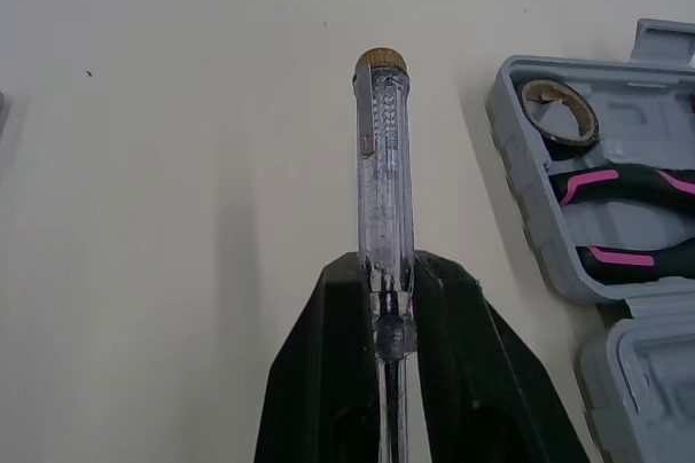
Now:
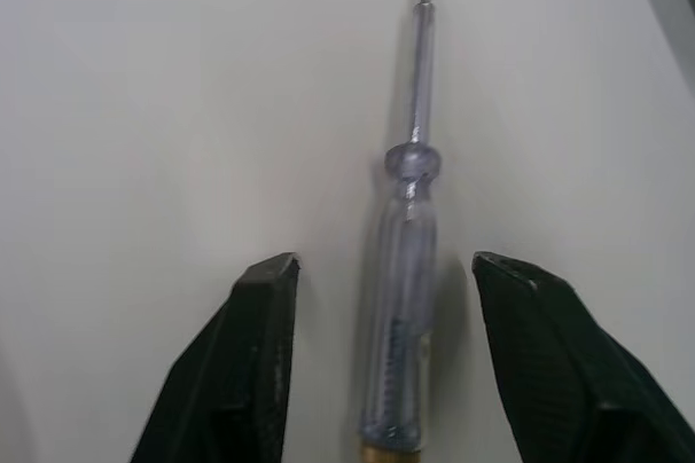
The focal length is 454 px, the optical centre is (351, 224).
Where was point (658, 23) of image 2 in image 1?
[499, 250]
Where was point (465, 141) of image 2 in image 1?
hidden
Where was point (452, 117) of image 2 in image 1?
hidden
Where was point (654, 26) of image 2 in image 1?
[496, 252]
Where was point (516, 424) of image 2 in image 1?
on the gripper
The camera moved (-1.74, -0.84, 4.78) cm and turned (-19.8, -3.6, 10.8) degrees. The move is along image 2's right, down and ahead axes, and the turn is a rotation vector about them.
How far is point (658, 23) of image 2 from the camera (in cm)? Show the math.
Same point in image 1: (499, 250)
Lens distortion: small
With the camera's turn undone = (499, 250) rotated by (19.8, 3.6, -10.8) degrees = (527, 55)
Disparity in x = 527 - 658 = -131 px
Pixels from centre = 527 - 351 = 176 px
Depth = (focal length × move right - pixels from centre × move ahead) / disparity = (454 × (-1.74) - 176 × 4.78) / (-131) = (-789.96 - 841.28) / (-131) = -1631.24 / (-131) = 12.5 cm
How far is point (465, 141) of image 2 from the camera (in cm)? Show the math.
Same point in image 1: hidden, so can't triangulate
Depth by eye ≈ 11.4 cm
